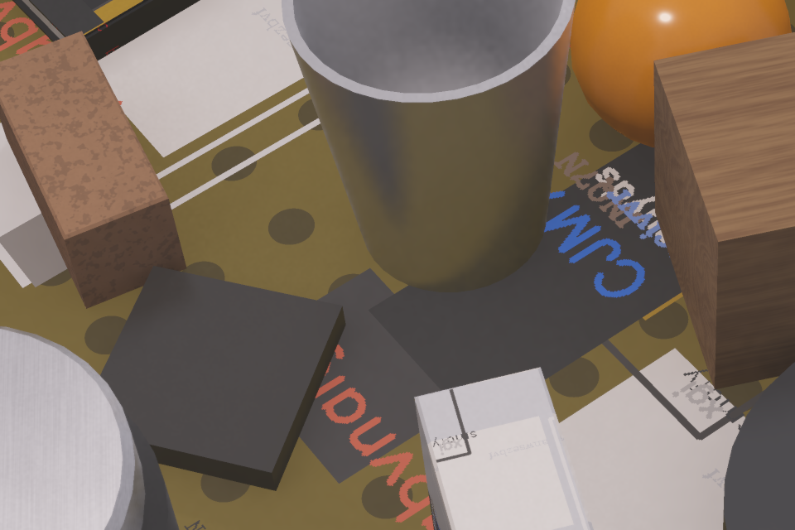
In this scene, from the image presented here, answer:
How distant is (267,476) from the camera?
0.615 m

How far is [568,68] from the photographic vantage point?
0.703 metres

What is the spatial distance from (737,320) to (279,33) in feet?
0.623

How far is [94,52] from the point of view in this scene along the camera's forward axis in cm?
71.9

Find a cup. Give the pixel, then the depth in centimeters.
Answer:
[445, 151], 59.6 centimeters

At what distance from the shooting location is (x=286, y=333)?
64.0 centimetres

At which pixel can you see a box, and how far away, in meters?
[87, 170], 0.652 meters

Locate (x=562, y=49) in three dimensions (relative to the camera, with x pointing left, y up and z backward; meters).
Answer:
(-0.041, 0.054, -0.595)

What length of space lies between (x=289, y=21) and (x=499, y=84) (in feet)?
0.192

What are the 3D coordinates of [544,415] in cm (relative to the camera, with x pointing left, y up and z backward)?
(-3.3, -3.3, -52.9)

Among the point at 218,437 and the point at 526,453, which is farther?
the point at 218,437

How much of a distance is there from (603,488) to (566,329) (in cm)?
5.2

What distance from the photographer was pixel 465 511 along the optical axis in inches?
20.27

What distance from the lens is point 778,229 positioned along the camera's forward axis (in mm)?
579

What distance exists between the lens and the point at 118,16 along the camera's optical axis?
0.717m

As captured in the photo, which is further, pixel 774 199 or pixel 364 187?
pixel 364 187

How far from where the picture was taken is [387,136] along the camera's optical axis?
593 mm

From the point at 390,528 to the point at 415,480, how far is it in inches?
0.62
